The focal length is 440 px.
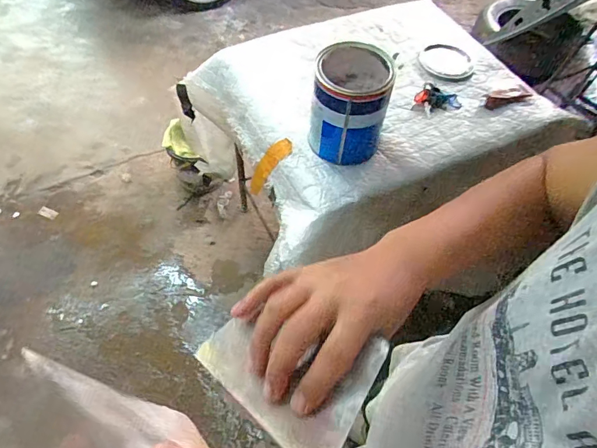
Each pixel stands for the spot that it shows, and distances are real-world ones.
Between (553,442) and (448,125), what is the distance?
94.2 centimetres

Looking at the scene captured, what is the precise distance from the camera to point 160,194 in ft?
6.13

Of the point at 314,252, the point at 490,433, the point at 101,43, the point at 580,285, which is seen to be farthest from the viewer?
the point at 101,43

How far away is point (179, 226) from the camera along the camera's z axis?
178.6 centimetres

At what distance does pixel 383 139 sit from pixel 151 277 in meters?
1.04

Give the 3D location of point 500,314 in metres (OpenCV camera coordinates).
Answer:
(0.159, 0.071, 0.351)

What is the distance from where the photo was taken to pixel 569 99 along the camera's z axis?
6.948 feet

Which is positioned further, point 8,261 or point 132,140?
point 132,140

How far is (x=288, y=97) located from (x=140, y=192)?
996 mm

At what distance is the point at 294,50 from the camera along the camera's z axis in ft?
4.08

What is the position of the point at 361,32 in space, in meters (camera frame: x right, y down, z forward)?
(0.193, -0.583, 1.350)

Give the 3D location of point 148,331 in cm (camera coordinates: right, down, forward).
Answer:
(-51.7, 36.9, 152.2)

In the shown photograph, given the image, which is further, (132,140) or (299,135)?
(132,140)

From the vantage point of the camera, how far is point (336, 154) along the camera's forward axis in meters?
1.01

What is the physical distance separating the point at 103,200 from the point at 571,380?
73.78 inches

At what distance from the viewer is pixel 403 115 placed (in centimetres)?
111.9

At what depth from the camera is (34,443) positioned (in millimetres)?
1410

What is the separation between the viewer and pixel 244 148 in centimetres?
117.2

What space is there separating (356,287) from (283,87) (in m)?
0.95

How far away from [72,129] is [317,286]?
6.781 feet

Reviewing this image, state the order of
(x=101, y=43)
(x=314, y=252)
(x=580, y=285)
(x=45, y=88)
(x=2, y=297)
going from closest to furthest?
1. (x=580, y=285)
2. (x=314, y=252)
3. (x=2, y=297)
4. (x=45, y=88)
5. (x=101, y=43)

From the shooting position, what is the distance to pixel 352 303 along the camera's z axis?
0.32 metres
